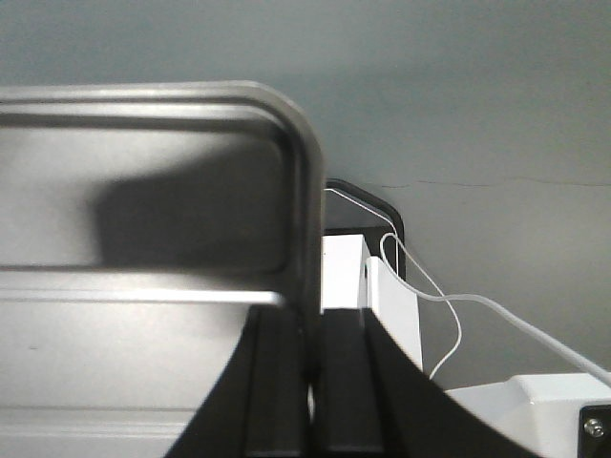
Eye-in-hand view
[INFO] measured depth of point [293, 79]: 1109 mm.
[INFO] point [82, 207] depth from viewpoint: 143 mm.
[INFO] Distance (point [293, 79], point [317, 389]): 1074 mm.
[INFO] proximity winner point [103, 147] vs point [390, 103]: Point [103, 147].
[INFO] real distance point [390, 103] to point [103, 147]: 900 mm.
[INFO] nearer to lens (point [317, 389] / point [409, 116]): Point [317, 389].
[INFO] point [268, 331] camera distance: 109 mm.
